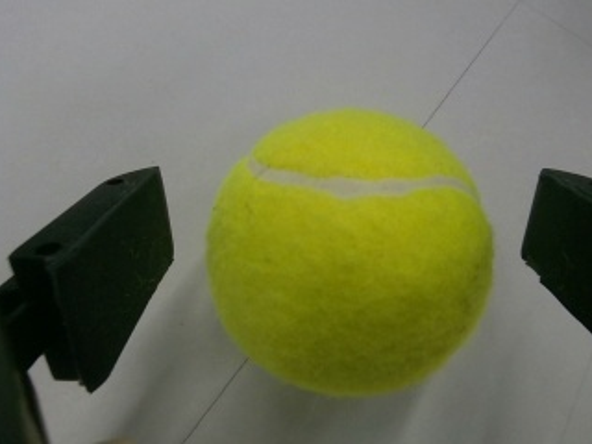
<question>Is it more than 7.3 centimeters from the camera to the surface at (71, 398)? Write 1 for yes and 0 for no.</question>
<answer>1</answer>
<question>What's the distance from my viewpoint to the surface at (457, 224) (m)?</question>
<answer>0.074 meters</answer>
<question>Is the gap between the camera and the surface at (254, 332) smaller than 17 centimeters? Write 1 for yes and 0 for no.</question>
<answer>1</answer>
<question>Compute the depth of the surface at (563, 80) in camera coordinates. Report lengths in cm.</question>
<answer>17.5 centimeters</answer>
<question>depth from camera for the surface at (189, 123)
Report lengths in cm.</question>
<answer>14.3 centimeters</answer>
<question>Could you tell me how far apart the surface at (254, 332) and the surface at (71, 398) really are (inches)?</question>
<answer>2.5 inches</answer>
